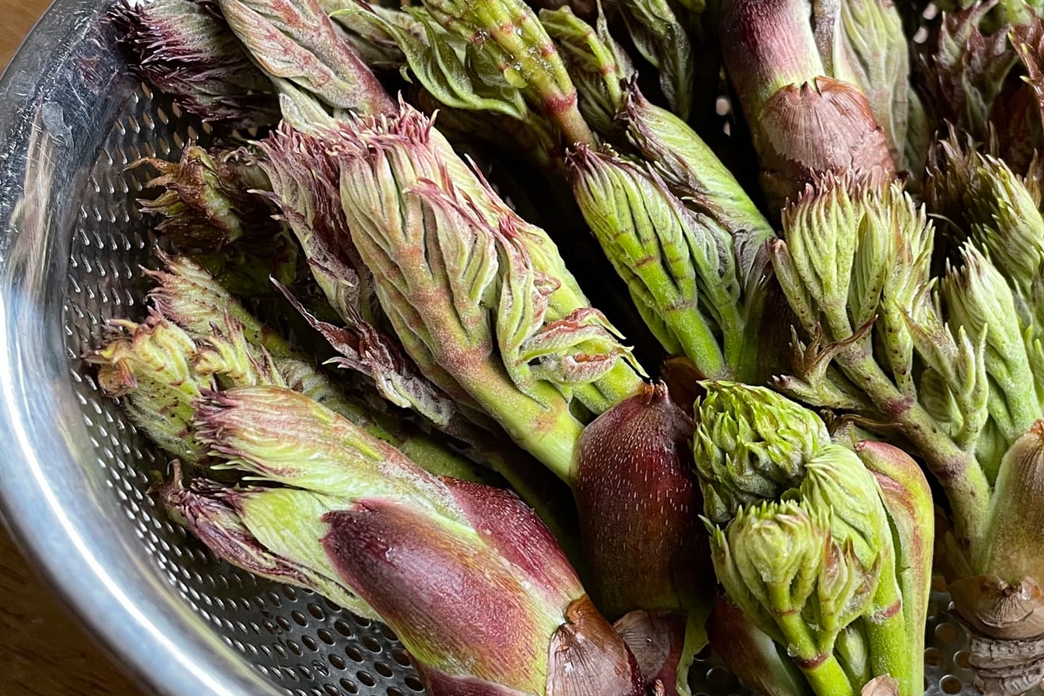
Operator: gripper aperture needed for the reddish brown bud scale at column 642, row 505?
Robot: approx. 0.021 m
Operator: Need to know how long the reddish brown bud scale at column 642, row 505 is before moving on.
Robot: approx. 0.038 m
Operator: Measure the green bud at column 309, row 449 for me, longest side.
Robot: approx. 0.045 m
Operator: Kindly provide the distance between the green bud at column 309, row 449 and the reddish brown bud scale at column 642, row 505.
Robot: approx. 0.061 m
